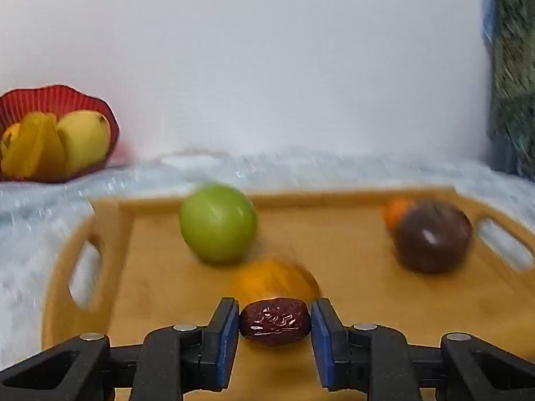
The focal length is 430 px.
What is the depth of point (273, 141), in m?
0.762
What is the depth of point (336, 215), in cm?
41.9
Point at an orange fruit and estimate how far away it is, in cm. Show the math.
Pixel: (274, 280)
Edges: (232, 283), (314, 278)
Apparent size = sqrt((314 - 232)**2 + (283 - 278)**2) = 82 px
True size ~ 4.7 cm
Distance from the camera = focal length * true size / apparent size = 430 * 4.7 / 82 = 24.6 cm
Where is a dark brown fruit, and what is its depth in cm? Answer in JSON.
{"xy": [433, 236], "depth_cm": 30.9}
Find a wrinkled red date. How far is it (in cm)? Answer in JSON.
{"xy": [274, 323], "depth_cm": 13.9}
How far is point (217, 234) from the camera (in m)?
0.307
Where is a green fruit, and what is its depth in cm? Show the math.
Pixel: (218, 222)
Edges: (190, 195), (248, 253)
Apparent size = sqrt((248 - 190)**2 + (253 - 195)**2) = 82 px
True size ~ 6.2 cm
Distance from the camera = focal length * true size / apparent size = 430 * 6.2 / 82 = 32.5 cm
